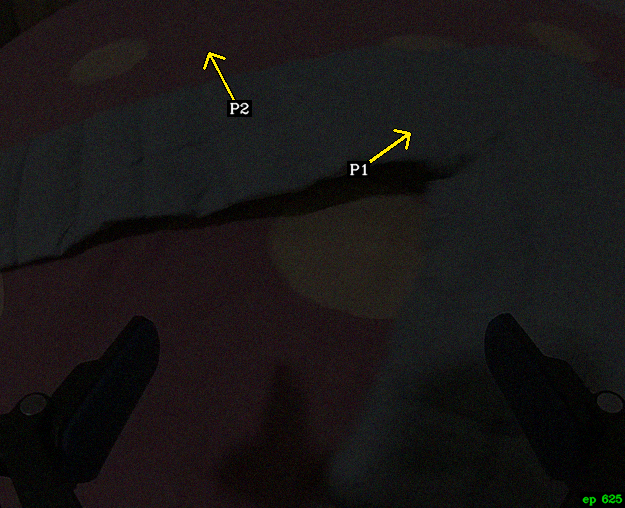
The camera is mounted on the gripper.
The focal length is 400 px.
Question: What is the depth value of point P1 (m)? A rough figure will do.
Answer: 0.25

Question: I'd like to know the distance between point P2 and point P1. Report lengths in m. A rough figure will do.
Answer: 0.26

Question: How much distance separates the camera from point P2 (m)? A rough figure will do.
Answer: 0.38

